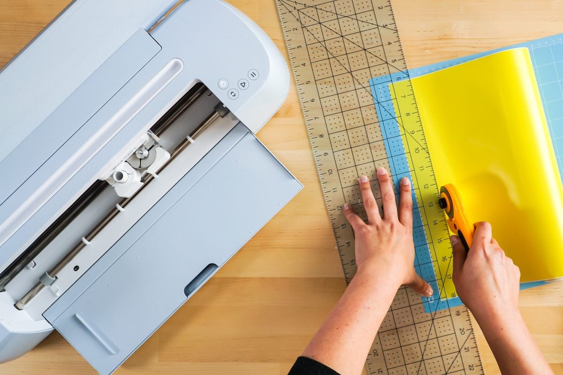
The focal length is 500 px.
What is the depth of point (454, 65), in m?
0.714
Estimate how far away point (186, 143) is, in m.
0.611
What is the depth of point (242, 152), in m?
0.616
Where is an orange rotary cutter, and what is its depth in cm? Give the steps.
Pixel: (456, 214)
Endpoints: (444, 185), (470, 247)
Size in pixels = √((470 - 444)² + (247 - 185)²) = 67 px
True size ≈ 9.2 cm
Distance = focal length × true size / size in pixels = 500 × 9.2 / 67 = 68.7 cm
